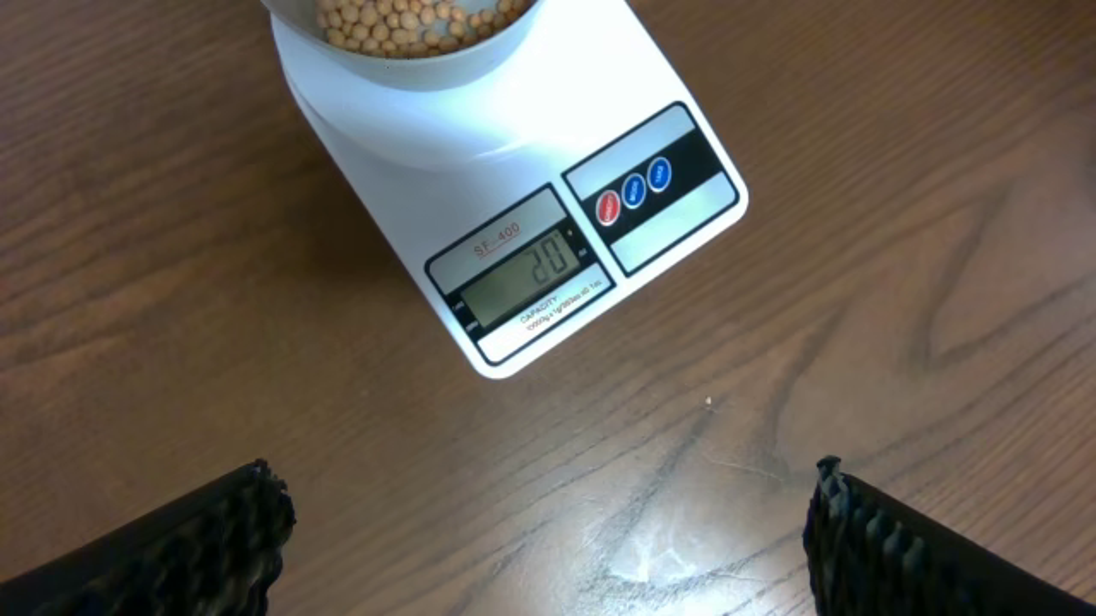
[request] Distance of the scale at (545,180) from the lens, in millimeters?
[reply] Roughly 248 mm.
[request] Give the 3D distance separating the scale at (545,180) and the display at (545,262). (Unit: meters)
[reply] Roughly 0.037 m.
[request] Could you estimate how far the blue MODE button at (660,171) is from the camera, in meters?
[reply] Roughly 0.255 m.
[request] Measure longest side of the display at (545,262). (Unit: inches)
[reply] Roughly 2.0 in.
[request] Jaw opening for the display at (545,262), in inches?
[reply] Roughly 0.7 in.
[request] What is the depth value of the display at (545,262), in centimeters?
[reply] Roughly 24.8 cm.
